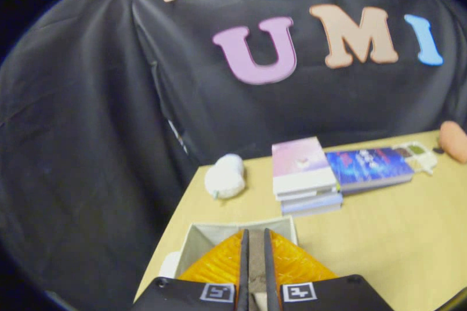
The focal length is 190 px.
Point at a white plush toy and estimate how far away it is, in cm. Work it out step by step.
Location: (225, 176)
Endpoints: (204, 178), (243, 175)
Apparent size = sqrt((243 - 204)^2 + (178 - 175)^2) = 39 px
Physical size ≈ 12.7 cm
Distance from the camera = focal length * physical size / apparent size = 190 * 12.7 / 39 = 61.9 cm
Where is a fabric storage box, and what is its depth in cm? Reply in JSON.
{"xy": [210, 232], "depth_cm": 32.7}
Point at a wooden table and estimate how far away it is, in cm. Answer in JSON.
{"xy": [407, 235], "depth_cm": 31.7}
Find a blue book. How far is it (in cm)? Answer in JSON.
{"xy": [369, 167], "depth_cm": 48.7}
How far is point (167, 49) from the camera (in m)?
0.617
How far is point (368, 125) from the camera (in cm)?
73.5
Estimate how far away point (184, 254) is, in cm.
26.8
